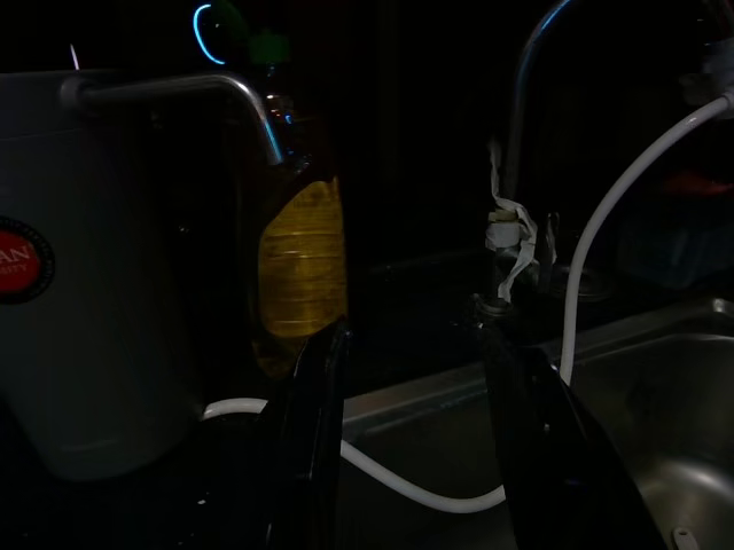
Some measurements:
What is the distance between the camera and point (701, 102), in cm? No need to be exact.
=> 37 centimetres from the camera.
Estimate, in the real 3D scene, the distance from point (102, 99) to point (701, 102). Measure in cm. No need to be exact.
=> Around 42 centimetres.
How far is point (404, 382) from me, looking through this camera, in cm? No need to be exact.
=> That's 40 centimetres.
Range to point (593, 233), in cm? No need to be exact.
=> About 39 centimetres.
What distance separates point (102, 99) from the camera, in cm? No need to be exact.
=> That's 22 centimetres.
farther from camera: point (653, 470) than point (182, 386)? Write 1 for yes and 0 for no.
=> 1
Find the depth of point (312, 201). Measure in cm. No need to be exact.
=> The camera is 35 centimetres from point (312, 201).
